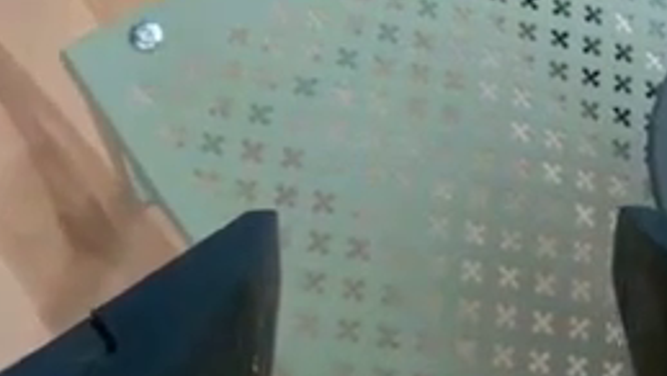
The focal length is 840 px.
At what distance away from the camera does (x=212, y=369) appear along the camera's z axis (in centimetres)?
8.1

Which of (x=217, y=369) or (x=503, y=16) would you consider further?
(x=503, y=16)

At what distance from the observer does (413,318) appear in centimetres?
23.8

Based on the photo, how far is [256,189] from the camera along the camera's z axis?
9.43 inches

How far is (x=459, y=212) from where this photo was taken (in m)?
0.25

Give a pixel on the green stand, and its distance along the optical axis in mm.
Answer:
[444,65], 257 mm

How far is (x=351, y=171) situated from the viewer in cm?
24.5

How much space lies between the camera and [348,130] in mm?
248

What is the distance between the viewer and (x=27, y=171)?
0.36 meters

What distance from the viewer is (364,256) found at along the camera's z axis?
24.0cm

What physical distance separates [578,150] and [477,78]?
3.8 centimetres

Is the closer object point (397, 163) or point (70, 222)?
point (397, 163)

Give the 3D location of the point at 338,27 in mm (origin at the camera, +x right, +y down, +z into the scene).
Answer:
(2, -49, 255)

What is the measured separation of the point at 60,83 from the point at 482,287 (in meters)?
0.22

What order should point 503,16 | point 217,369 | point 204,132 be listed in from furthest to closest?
point 503,16, point 204,132, point 217,369

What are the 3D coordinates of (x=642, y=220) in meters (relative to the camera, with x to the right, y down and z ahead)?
(0.037, 0.004, 0.099)

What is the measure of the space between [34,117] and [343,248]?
19.2 centimetres

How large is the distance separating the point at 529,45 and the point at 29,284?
0.22m
